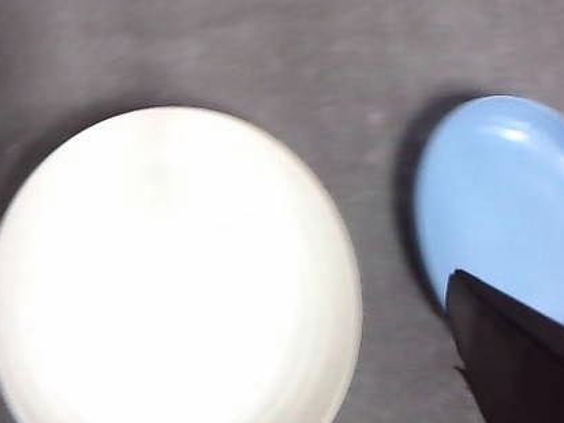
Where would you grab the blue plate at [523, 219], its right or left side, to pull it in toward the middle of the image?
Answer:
Left.
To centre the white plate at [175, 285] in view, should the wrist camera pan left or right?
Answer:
Left.
